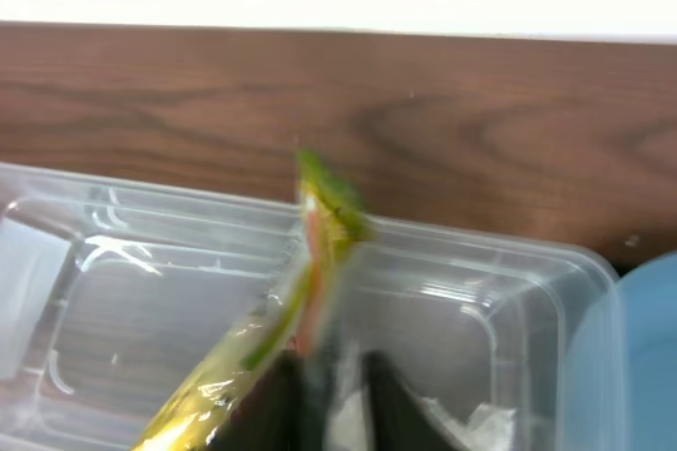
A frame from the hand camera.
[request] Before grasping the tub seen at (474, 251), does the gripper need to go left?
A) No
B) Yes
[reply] A)
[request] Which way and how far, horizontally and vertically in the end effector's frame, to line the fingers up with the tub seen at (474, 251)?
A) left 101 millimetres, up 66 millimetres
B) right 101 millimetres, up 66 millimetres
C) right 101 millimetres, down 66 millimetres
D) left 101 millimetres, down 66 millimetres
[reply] C)
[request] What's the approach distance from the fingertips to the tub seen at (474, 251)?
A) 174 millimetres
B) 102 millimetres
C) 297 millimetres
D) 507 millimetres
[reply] A)
